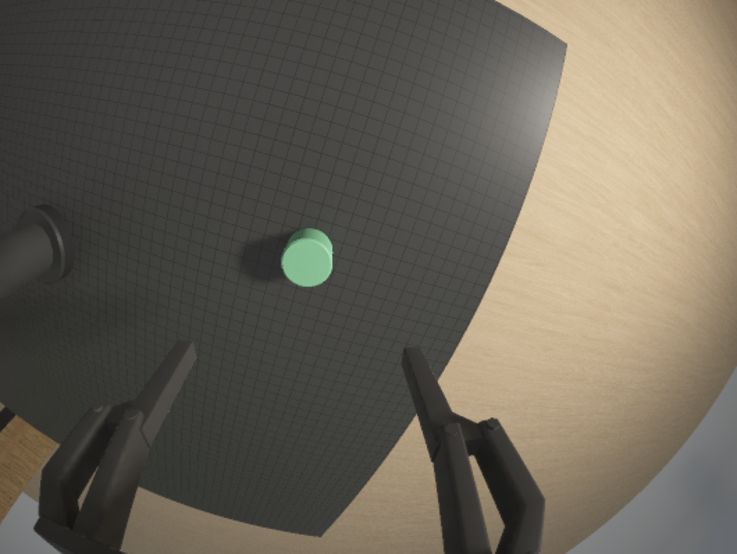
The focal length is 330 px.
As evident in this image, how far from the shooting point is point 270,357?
318mm

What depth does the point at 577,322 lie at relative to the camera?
1.173 m

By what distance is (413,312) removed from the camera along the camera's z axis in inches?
12.28

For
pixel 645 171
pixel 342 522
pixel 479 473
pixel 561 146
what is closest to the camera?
pixel 561 146

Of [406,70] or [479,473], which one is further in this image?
[479,473]

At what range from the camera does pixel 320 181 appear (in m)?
0.256

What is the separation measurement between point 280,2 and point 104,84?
18.0 cm

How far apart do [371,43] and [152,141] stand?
0.205 metres

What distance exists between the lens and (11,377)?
31.7 centimetres

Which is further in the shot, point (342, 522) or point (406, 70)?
point (342, 522)

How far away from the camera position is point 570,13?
0.713m

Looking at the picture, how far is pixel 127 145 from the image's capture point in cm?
22.2

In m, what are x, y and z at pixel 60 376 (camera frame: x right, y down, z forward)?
(-0.437, 0.164, 0.316)

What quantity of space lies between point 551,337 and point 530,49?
47.45 inches

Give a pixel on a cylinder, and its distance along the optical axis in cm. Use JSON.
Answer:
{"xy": [308, 258], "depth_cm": 24.6}

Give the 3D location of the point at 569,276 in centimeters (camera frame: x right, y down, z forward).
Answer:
(75.0, 1.6, 108.0)

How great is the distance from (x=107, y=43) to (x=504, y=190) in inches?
15.62

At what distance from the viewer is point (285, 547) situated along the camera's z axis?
1.776m
